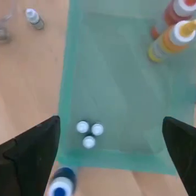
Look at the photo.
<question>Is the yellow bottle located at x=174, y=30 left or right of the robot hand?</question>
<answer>right</answer>
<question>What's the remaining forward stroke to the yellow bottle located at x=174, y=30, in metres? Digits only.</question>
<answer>0.144</answer>
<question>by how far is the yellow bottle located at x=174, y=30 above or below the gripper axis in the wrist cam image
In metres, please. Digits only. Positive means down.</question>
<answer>-0.057</answer>
